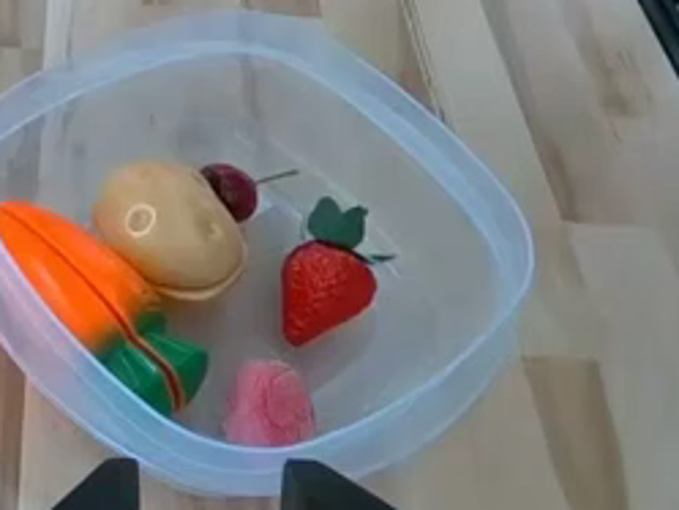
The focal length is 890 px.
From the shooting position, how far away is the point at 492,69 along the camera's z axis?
1.508 feet

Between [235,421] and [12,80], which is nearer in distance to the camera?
[235,421]

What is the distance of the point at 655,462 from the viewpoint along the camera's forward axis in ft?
1.105

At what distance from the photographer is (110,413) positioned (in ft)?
0.840

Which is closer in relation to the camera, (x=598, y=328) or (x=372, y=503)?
(x=372, y=503)

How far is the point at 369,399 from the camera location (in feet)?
1.035

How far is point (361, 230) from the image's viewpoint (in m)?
0.323

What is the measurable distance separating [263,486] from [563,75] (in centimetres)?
28.9

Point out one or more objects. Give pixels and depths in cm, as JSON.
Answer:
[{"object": "strawberry", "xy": [328, 293], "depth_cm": 29.8}, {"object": "carrot", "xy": [80, 282], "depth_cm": 26.0}]

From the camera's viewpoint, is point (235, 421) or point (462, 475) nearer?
point (235, 421)

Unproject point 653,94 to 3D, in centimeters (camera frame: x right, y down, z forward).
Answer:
(14.8, -7.6, 48.3)

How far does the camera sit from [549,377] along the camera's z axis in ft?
1.136

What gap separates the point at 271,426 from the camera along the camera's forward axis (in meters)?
0.269

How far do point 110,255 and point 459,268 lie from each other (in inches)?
5.95

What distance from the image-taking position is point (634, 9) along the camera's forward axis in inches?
20.89

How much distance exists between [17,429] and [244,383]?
0.075 m

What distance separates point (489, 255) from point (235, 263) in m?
0.115

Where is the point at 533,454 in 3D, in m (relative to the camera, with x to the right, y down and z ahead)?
(0.065, 0.070, 0.322)
